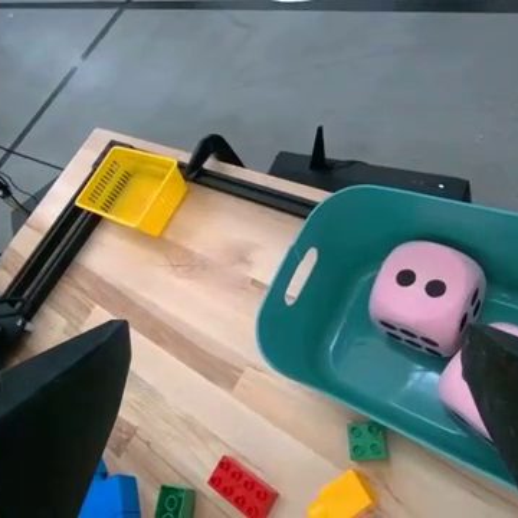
To centre the pink die seen at [429, 287] in the frame, would a left or right pan of the camera help? -> Right
If the photo were rotated a quarter turn counterclockwise, would the pink die seen at [429, 287] end up nearer the bottom or top? -> Top
Cropping slivers off the image's upper edge, which object is lost sooner, the green block seen at [364, 432] or the pink die seen at [429, 287]? -> The pink die
